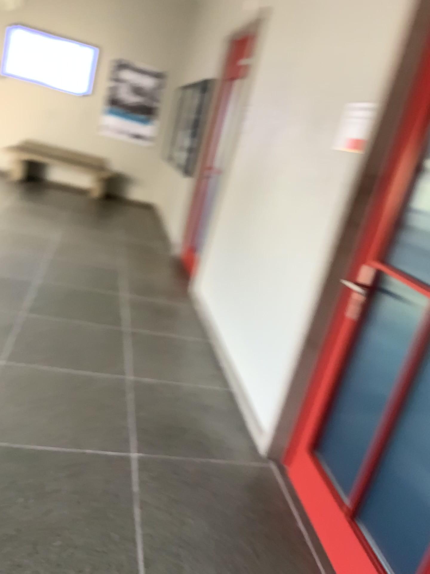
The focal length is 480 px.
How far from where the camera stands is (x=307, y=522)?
204 centimetres

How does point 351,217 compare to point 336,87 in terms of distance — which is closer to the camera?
point 351,217

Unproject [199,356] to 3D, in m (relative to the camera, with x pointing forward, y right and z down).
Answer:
(3.29, -0.11, 0.48)

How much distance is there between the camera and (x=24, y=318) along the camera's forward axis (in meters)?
3.15

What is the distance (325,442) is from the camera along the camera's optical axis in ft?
8.56

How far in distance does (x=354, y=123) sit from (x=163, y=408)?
170 cm

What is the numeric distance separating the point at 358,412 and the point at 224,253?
1.98 meters

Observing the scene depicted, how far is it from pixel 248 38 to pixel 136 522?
13.3 ft

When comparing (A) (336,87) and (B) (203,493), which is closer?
(B) (203,493)

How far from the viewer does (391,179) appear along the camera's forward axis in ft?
6.28

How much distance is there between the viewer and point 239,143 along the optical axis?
416cm

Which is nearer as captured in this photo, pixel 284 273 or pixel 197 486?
pixel 197 486

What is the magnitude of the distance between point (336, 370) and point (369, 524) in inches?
24.5

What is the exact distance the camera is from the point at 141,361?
3.02 meters

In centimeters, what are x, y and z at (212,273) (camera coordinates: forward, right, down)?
(420, -3, -10)

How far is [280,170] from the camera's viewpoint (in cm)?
304

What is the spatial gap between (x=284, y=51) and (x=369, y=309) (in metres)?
2.17

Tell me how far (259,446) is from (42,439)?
104 centimetres

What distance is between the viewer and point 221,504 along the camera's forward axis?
201 centimetres

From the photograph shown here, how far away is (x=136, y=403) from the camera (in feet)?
8.36

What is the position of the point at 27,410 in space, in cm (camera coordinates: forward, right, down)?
(226, -88, 58)

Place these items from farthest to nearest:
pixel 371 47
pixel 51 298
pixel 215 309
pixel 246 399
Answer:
pixel 215 309, pixel 51 298, pixel 246 399, pixel 371 47

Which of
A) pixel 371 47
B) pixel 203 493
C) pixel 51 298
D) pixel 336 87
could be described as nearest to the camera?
pixel 203 493
